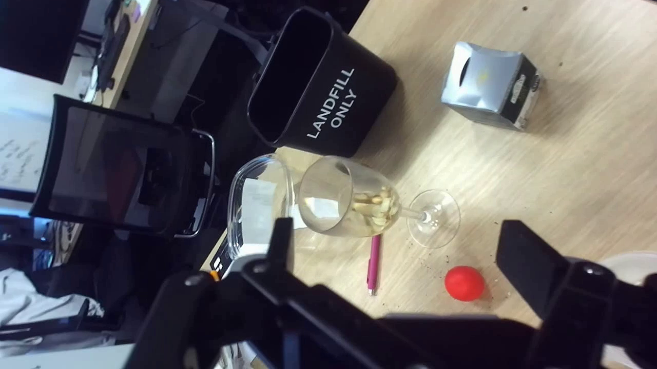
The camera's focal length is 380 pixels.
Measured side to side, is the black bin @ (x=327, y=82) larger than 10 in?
No
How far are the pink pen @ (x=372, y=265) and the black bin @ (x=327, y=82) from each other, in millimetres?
roughly 277 mm
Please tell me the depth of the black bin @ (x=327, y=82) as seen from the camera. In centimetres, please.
It's about 50.5 cm away.
